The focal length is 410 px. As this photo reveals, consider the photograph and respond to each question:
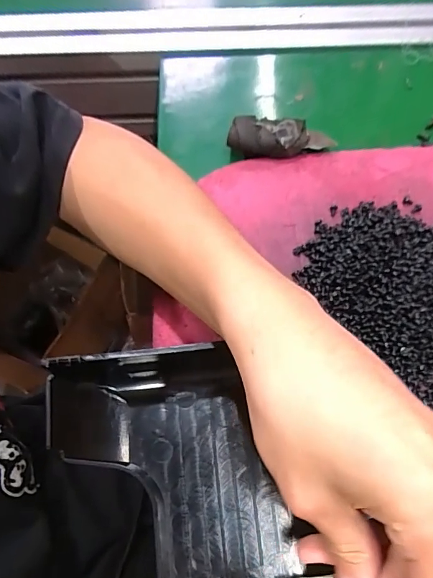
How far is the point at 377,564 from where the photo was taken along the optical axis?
0.468 feet

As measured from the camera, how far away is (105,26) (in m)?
0.381

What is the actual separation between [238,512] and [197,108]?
1.035 feet

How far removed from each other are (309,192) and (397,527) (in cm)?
22.3

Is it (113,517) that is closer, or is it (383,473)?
(383,473)

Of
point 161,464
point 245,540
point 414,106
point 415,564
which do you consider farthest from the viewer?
point 414,106

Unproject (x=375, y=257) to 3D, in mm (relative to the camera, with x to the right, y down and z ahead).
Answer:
(99, -14, 256)

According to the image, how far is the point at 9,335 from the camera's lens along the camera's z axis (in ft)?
3.244

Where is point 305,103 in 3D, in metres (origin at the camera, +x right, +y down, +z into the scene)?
(0.068, -0.128, 0.339)

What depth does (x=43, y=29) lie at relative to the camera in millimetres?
382

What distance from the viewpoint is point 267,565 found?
189 millimetres

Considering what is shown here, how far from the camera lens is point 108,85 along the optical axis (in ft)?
1.303

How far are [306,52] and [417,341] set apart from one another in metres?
0.246

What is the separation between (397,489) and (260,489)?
109 mm

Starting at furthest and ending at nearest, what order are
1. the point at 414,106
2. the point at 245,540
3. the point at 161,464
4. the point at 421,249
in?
1. the point at 414,106
2. the point at 421,249
3. the point at 161,464
4. the point at 245,540

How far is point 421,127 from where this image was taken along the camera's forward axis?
323mm

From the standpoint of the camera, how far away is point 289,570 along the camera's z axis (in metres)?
0.187

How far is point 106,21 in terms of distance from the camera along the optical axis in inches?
14.98

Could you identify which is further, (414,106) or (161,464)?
(414,106)

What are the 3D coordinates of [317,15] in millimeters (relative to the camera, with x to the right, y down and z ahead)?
(83, -205, 376)

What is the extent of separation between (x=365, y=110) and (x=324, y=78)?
0.042 meters

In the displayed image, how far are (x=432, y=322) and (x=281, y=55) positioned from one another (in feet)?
0.782
